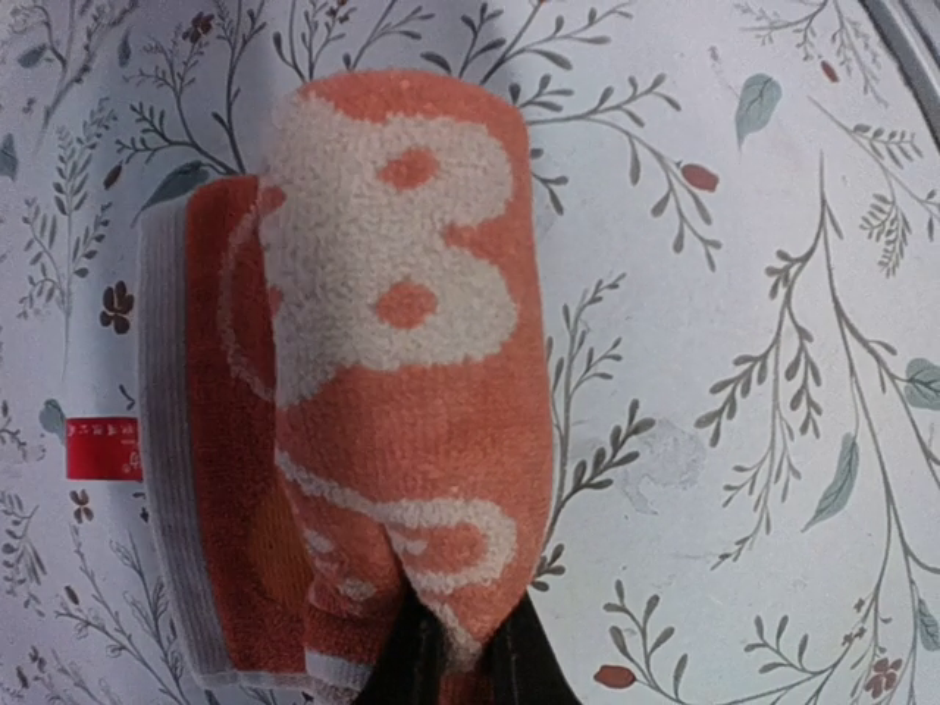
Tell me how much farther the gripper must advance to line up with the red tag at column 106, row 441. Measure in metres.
Approx. 0.014 metres.
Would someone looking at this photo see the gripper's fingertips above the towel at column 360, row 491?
No.
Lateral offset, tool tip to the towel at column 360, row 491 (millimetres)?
Left 16 millimetres.
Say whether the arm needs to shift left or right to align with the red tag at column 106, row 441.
Left.
